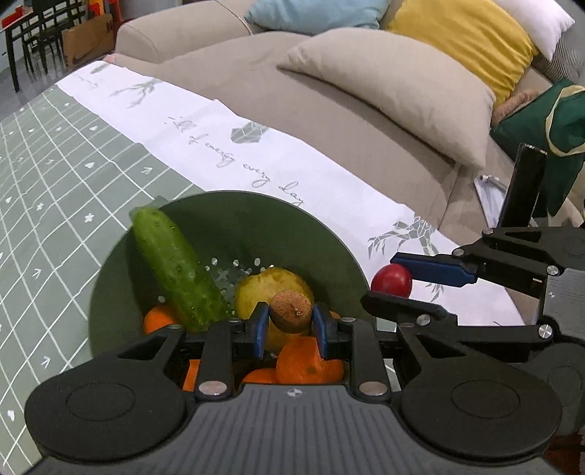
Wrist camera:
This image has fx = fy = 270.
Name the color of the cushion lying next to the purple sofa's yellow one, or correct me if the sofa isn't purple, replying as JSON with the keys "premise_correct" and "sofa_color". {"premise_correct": false, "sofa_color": "beige"}
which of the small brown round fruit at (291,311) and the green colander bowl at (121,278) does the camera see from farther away The green colander bowl.
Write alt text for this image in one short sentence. A black gripper reaches over a bowl of produce on a table beside a sofa with cushions.
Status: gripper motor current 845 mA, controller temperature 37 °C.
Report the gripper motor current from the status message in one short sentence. The gripper motor current is 845 mA.
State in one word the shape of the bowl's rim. Round
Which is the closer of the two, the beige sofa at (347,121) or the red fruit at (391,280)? The red fruit.
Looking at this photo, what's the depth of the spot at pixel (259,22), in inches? 26.5 inches.
